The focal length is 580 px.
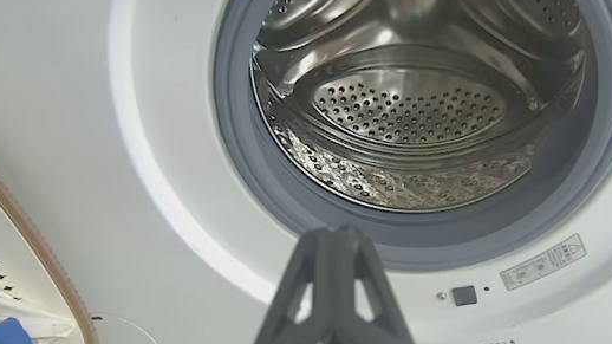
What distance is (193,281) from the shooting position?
591 mm

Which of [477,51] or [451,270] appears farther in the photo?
[477,51]

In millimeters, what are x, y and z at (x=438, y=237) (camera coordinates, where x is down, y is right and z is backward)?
(64, 128, -556)

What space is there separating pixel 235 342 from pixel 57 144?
0.882ft

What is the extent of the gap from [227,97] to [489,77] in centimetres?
46.9

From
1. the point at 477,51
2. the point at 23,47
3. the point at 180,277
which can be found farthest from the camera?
the point at 477,51

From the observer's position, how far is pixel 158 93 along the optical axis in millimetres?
512

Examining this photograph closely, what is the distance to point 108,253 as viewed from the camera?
59.2 centimetres

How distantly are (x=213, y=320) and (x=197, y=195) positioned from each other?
148 millimetres

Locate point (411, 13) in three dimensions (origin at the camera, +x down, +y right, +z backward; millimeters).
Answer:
(-220, 147, -814)

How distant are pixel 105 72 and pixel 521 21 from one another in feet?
1.782

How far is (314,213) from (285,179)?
42 mm

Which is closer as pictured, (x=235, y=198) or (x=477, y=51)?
(x=235, y=198)

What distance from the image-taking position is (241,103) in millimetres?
508

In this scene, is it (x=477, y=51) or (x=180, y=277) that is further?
(x=477, y=51)

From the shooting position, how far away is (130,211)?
56.0cm

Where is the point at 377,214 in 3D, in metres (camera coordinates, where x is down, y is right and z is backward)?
(0.044, 0.071, -0.585)

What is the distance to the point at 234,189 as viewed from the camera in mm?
548

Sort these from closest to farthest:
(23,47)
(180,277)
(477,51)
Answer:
(23,47), (180,277), (477,51)

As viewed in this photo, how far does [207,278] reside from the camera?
0.587m

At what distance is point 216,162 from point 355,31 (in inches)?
15.30

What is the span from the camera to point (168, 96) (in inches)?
20.15

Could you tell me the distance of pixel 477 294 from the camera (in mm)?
563
